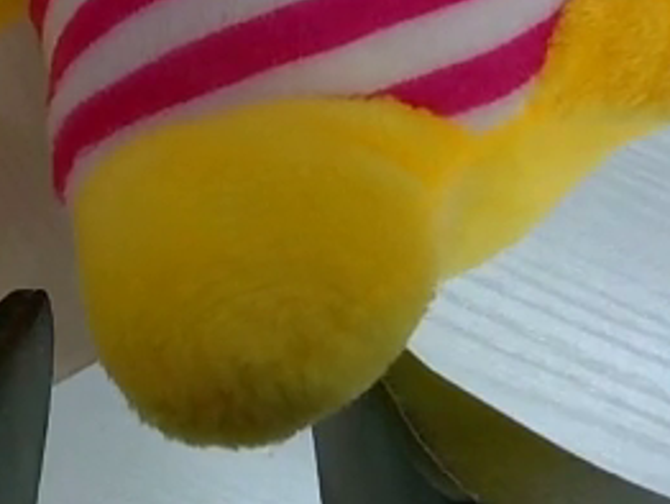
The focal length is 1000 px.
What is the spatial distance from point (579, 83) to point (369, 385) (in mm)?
39

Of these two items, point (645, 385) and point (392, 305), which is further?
point (645, 385)

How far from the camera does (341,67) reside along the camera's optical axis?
0.326ft

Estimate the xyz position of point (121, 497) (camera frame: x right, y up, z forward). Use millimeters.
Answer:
(-53, -60, 244)

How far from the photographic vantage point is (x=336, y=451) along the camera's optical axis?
0.416 ft

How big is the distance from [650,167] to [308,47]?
0.159 metres

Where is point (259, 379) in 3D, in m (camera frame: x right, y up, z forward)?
(-0.007, -0.012, 0.094)

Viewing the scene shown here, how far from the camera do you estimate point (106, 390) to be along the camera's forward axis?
24.1 cm

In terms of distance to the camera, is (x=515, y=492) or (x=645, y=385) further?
(x=645, y=385)

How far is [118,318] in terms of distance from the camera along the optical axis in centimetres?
9.7

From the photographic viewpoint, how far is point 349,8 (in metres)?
0.099

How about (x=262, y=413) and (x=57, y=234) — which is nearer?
(x=262, y=413)

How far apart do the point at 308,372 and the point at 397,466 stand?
12 mm

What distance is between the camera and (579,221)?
240 millimetres

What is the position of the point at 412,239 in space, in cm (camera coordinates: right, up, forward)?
(0.7, 0.1, 9.9)

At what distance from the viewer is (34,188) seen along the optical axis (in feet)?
0.584

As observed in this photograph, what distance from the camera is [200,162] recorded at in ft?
0.320

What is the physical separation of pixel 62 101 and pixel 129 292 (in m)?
0.027

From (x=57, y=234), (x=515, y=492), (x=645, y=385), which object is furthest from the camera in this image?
(x=645, y=385)

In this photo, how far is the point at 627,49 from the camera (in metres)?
0.107

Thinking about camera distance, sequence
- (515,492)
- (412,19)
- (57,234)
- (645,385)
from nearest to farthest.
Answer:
(515,492), (412,19), (57,234), (645,385)

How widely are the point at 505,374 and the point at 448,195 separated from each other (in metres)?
0.142

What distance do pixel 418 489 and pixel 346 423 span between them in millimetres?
34
